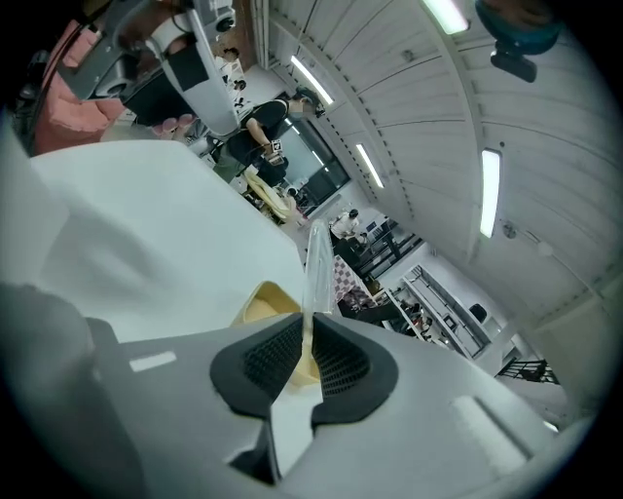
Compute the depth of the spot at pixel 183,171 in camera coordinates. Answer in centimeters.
Approx. 28.8 centimeters
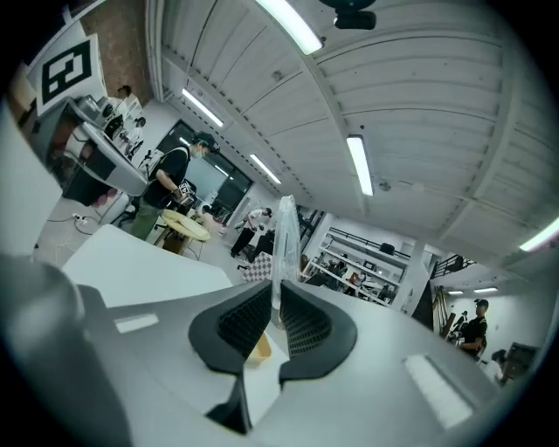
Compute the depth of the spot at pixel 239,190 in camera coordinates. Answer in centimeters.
Approx. 484.1 centimeters
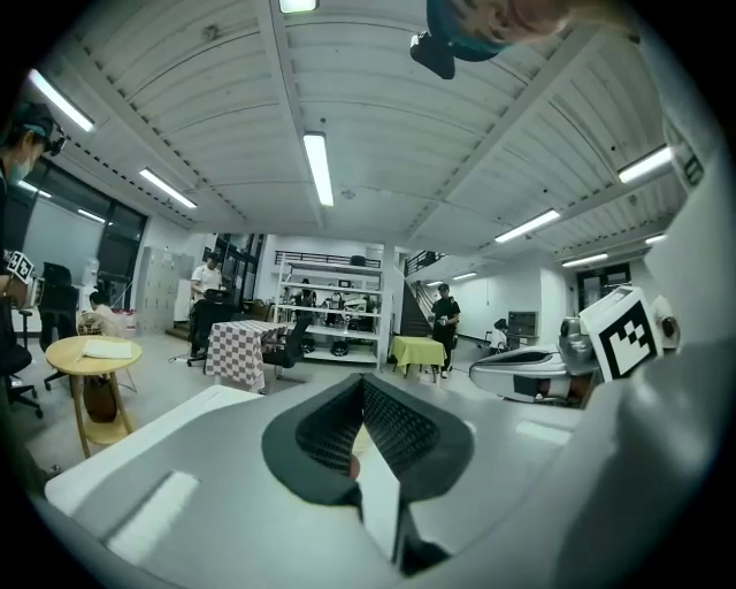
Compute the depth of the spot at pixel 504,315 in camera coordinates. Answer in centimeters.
Approx. 444.0 centimeters
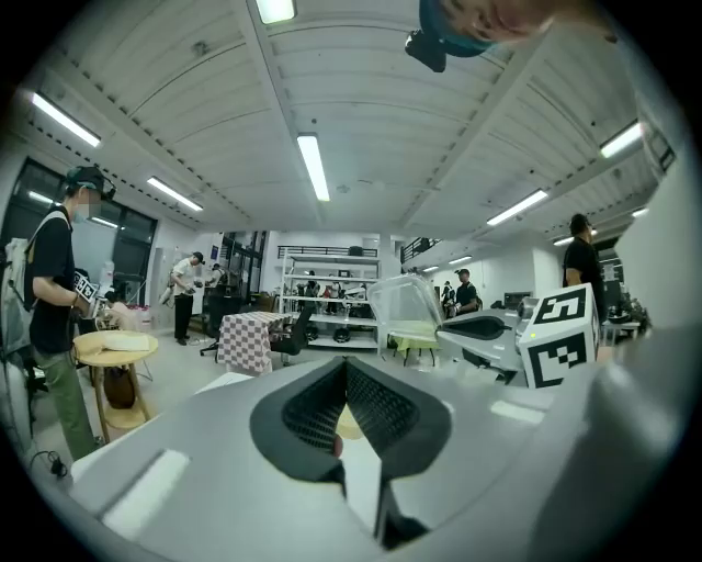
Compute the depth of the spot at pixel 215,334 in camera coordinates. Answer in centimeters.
Approx. 193.5 centimeters
